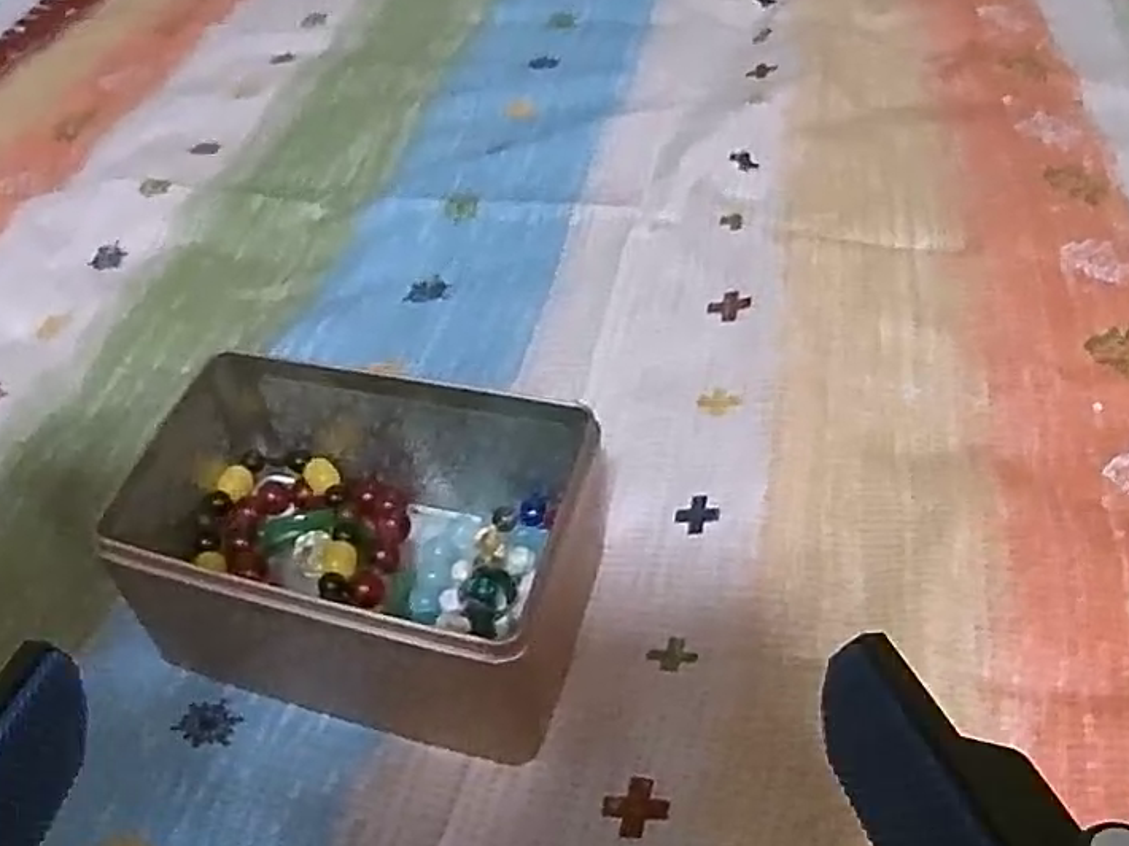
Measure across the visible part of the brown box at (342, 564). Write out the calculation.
Real span ≈ 11.2 cm
Edges: (304, 705), (393, 377)
Apparent span = √((393 - 304)² + (705 - 377)²) = 340 px
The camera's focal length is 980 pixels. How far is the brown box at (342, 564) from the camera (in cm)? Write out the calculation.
Distance = focal length · real span / apparent span = 980 · 11.2 / 340 = 32.3 cm
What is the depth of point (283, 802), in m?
0.28
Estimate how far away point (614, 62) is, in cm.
59.5
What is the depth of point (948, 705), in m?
0.27
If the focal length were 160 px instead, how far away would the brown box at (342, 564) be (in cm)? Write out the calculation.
Distance = focal length · real span / apparent span = 160 · 11.2 / 340 = 5.3 cm
